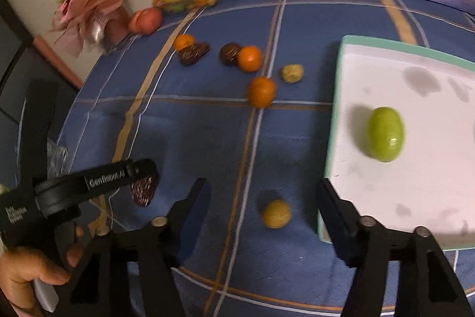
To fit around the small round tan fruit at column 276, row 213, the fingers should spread 26 millimetres.
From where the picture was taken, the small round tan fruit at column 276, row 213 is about 162 millimetres away.
